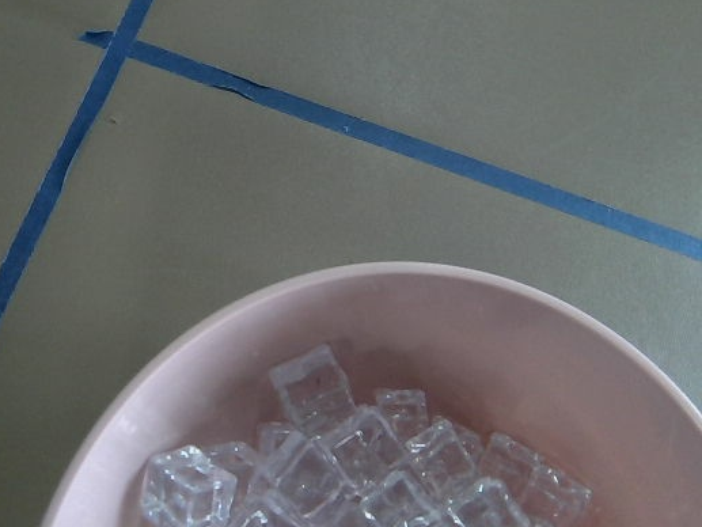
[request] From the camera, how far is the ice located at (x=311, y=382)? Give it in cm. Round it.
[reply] Around 23 centimeters.
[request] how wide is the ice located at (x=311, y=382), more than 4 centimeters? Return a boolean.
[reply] False
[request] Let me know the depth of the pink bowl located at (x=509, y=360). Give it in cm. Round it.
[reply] Around 21 centimeters.
